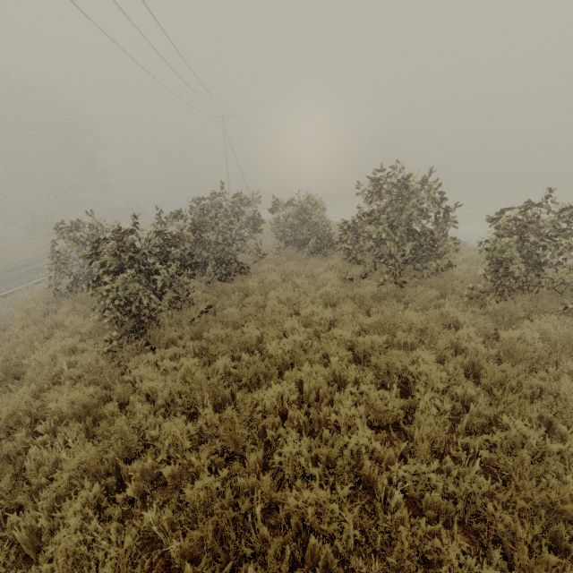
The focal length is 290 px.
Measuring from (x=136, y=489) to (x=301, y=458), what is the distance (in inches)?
84.7

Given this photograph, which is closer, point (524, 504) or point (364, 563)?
point (524, 504)

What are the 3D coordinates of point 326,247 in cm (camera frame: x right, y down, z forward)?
(184, -179, 1320)

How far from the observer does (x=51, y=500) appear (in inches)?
134

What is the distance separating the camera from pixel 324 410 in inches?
171

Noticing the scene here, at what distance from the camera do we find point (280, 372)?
233 inches

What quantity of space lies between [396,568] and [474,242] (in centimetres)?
1649

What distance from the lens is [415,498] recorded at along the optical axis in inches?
131

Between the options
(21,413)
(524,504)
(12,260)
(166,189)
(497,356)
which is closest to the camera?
(524,504)

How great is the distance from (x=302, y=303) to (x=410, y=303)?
9.65 ft

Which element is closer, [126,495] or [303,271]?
[126,495]

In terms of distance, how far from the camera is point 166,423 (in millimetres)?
3967

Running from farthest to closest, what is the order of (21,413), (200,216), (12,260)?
(12,260) → (200,216) → (21,413)

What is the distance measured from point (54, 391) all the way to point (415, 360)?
6978mm

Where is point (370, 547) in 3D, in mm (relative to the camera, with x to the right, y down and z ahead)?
(853, 2658, 2918)

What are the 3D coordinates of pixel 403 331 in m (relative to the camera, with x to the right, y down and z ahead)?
(2.74, 1.06, 6.71)

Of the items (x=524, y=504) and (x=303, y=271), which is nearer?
(x=524, y=504)

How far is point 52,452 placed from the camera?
4.00 m

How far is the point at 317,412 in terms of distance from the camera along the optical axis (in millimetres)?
4805

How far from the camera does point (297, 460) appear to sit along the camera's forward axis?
3.50 metres

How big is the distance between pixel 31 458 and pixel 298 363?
4.17 m

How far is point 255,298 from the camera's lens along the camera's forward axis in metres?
8.52
